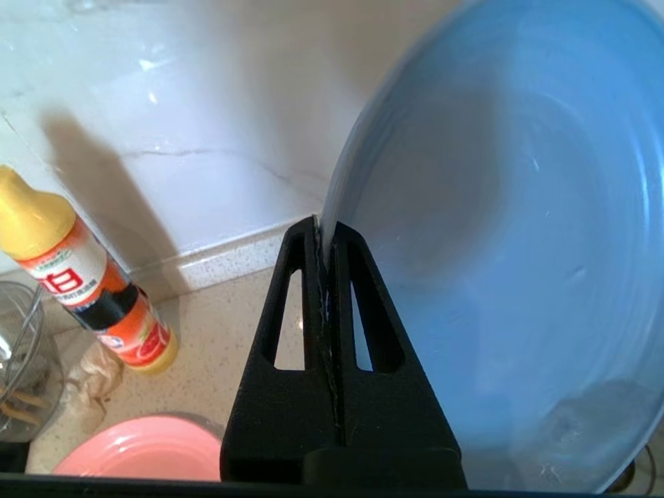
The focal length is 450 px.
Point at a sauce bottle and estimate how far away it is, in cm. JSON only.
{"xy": [73, 270], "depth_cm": 31.7}
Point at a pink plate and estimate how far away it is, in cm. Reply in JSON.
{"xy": [142, 449], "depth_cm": 38.7}
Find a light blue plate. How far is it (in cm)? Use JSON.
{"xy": [521, 243], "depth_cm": 18.1}
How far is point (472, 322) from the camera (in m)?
0.181
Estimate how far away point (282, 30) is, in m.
0.322
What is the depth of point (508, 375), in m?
0.191
